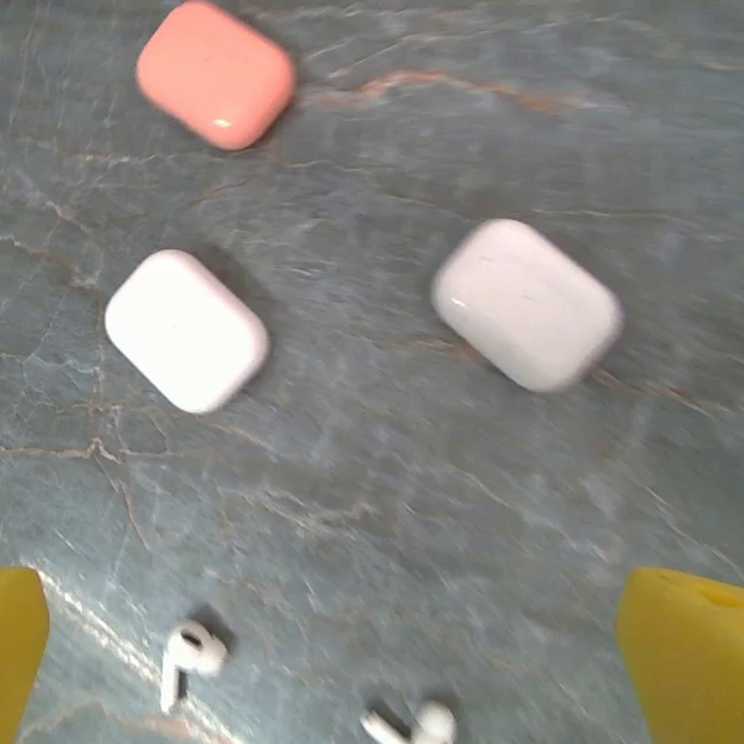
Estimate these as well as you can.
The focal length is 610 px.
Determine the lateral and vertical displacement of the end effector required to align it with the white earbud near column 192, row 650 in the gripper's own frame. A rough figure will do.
Shift 5 centimetres left and 11 centimetres down.
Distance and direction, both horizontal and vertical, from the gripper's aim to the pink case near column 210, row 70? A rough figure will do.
Shift it 5 centimetres left and 7 centimetres up.
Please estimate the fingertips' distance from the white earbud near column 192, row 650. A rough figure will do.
Estimated at 14 centimetres.
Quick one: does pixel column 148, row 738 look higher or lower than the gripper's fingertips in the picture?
In the picture, pixel column 148, row 738 appears lower than the gripper's fingertips.
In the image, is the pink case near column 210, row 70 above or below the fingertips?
In the image, the pink case near column 210, row 70 is above the fingertips.
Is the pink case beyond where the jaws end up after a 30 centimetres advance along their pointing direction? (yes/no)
no
